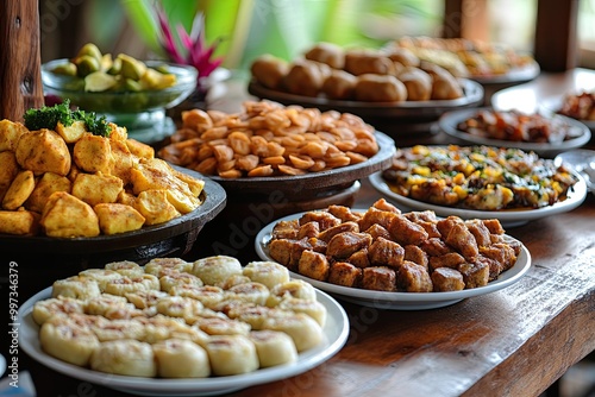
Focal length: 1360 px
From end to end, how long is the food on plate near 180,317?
26 cm

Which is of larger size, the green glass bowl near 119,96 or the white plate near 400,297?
The white plate

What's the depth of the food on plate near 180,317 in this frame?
121 cm

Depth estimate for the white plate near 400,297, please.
134 cm

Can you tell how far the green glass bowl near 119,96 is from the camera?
183 cm

